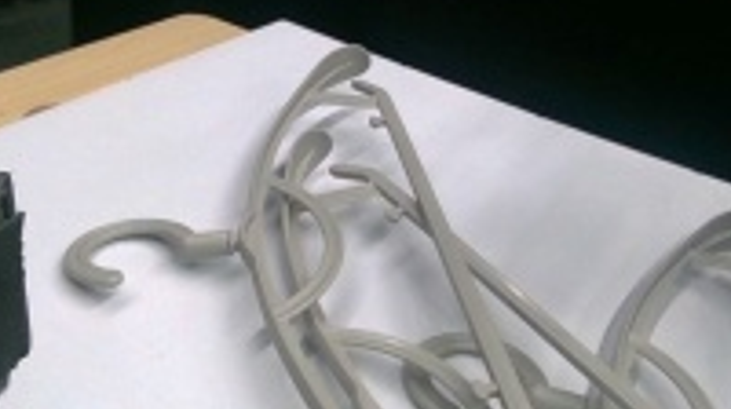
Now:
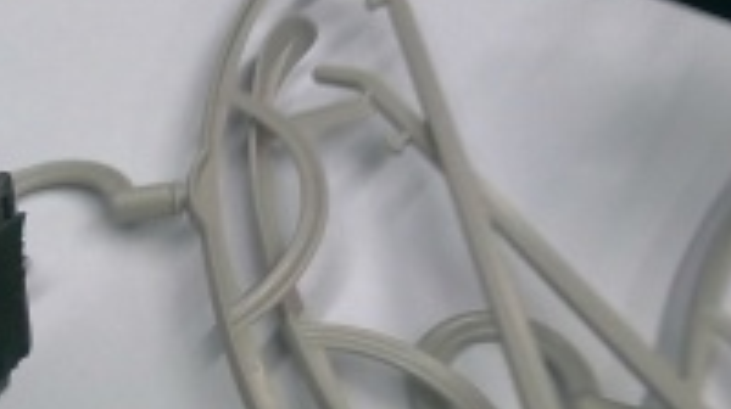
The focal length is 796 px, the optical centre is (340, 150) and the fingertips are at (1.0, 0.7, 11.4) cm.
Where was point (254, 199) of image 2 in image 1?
[288, 247]
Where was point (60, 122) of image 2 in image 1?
[133, 198]
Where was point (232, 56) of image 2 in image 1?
[268, 157]
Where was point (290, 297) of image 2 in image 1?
[316, 308]
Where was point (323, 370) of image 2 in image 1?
[343, 358]
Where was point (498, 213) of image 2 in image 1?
[473, 261]
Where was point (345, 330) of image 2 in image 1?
[359, 332]
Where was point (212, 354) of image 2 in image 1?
[260, 345]
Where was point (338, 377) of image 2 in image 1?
[353, 365]
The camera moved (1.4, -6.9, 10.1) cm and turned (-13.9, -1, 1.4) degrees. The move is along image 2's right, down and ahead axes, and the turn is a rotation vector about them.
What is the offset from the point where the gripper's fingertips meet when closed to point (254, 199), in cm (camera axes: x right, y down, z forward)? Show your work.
In image 1: (288, 247)
Lens distortion: small
Without the rotation = (288, 247) rotated by (13.9, 1, -1.4) degrees = (302, 54)
Disparity in y = 54 - 199 = -145 px
Pixels from centre = 54 - 150 = -96 px
Depth = (focal length × move down - pixels from centre × move ahead) / disparity = (796 × (-6.9) - (-96) × 10.1) / (-145) = (-5492.4 - (-969.6)) / (-145) = -4522.8 / (-145) = 31.2 cm
Right of the camera = (x - centre x) × depth / focal length = (254 - 340) × 31.2 / 796 = -3.4 cm
Down from the camera = (y - centre y) × depth / focal length = (199 - 150) × 31.2 / 796 = 1.9 cm
From the fingertips = (right, down, depth) - fingertips = (-3.4, 1.9, 31.2) - (1.0, 0.7, 11.4) = (-4.4, 1.2, 19.8) cm
Would the fingertips close on that exact spot? no
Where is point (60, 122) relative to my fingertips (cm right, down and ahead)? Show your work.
In image 1: (133, 198)
Lens distortion: small
Without the rotation = (133, 198) rotated by (13.9, 1, -1.4) degrees = (144, 8)
Disparity in y = 8 - 122 = -114 px
Pixels from centre = 8 - 150 = -142 px
Depth = (focal length × move down - pixels from centre × move ahead) / disparity = (796 × (-6.9) - (-142) × 10.1) / (-114) = (-5492.4 - (-1434.2)) / (-114) = -4058.2 / (-114) = 35.6 cm
Right of the camera = (x - centre x) × depth / focal length = (60 - 340) × 35.6 / 796 = -12.5 cm
Down from the camera = (y - centre y) × depth / focal length = (122 - 150) × 35.6 / 796 = -1.3 cm
From the fingertips = (right, down, depth) - fingertips = (-12.5, -1.3, 35.6) - (1.0, 0.7, 11.4) = (-13.5, -2.0, 24.2) cm
Would the fingertips close on that exact spot? no
